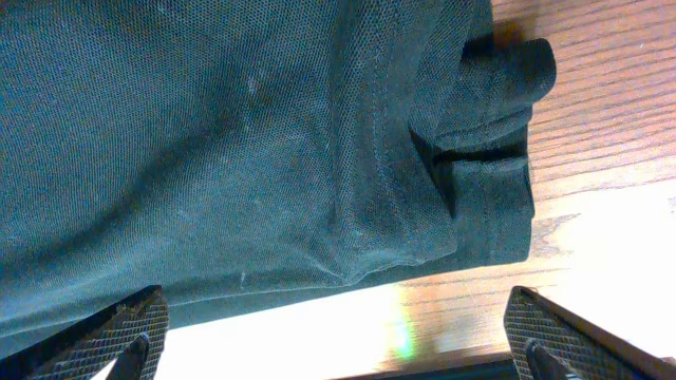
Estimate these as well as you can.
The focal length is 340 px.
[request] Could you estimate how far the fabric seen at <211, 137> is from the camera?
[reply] Roughly 0.134 meters from the viewpoint.
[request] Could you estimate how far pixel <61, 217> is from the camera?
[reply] Roughly 0.155 meters from the viewpoint.
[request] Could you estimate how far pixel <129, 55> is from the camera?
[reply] Roughly 0.114 meters from the viewpoint.
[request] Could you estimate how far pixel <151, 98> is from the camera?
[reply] Roughly 0.123 meters from the viewpoint.
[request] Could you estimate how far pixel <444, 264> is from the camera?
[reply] Roughly 0.185 meters from the viewpoint.
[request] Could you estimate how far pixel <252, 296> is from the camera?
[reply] Roughly 0.211 meters from the viewpoint.
